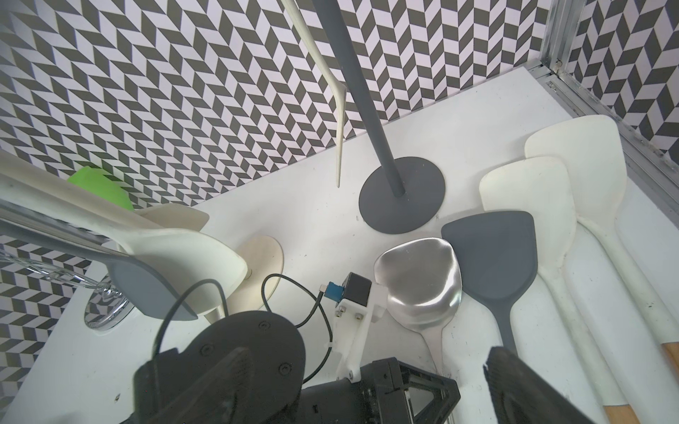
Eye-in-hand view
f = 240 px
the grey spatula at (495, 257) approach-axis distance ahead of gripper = 0.153 m
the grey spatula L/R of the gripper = right
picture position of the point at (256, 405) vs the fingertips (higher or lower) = lower
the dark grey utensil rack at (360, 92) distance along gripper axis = 0.199 m
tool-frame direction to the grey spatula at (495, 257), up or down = down
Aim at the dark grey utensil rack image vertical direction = up
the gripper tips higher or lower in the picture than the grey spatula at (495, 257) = lower
